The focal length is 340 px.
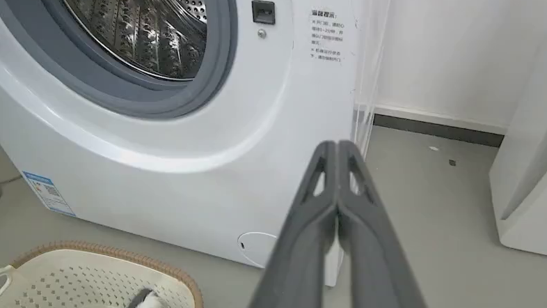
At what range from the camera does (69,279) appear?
59.5 cm

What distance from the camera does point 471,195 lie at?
741 millimetres

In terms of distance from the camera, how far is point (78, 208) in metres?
0.728

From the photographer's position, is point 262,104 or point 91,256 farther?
point 91,256

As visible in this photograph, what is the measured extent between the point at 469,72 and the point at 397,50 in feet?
0.601

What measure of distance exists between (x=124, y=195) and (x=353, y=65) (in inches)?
18.64

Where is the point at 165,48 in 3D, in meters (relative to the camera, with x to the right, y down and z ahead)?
(-0.204, -0.203, 0.684)

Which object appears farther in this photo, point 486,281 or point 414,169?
point 414,169

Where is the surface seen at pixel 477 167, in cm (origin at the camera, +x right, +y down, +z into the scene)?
(51.9, 3.7, 80.7)

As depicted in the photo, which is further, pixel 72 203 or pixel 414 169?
pixel 414 169

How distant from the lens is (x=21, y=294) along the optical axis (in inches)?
21.87

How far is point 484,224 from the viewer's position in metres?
0.680

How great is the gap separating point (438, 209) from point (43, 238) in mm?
823

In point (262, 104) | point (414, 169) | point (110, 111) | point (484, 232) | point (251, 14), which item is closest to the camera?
point (251, 14)

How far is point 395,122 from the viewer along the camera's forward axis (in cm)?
93.2

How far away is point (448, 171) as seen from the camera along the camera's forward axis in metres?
0.807

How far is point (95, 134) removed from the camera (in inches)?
22.49

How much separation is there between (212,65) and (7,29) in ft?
1.024

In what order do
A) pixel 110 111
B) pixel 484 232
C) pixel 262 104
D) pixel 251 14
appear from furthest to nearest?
1. pixel 484 232
2. pixel 110 111
3. pixel 262 104
4. pixel 251 14

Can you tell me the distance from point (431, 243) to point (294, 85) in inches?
19.68

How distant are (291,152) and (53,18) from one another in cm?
40.9

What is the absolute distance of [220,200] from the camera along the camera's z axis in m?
0.533

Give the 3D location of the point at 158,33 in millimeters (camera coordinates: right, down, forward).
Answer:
(-217, -232, 681)
